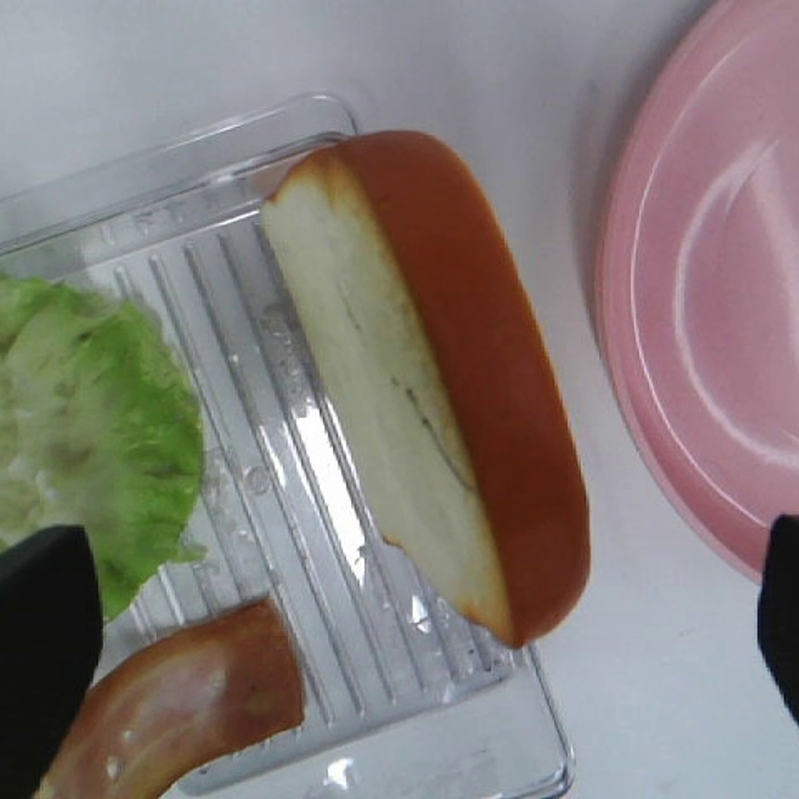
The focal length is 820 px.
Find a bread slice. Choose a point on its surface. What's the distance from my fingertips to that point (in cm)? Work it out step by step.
Where the fingertips would meet: pixel (429, 579), depth ~ 12.1 cm
Bread slice: pixel (383, 232), depth ~ 12.7 cm
Ahead = object depth - fingertip depth = 12.7 - 12.1 = 0.6 cm
Right of the fingertips ~ -0.7 cm
Down from the fingertips ~ -5.2 cm
Distance = sqrt(ahead**2 + right**2 + down**2) = sqrt(0.6**2 + (-0.7)**2 + (-5.2)**2) = 5.3 cm
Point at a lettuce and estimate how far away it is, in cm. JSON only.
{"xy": [50, 411], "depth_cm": 23.8}
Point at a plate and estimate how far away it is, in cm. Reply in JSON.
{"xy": [783, 265], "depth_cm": 25.5}
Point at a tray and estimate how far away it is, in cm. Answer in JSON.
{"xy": [423, 708], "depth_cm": 27.4}
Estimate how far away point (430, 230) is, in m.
0.127
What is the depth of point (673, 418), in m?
0.252
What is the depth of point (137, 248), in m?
0.253
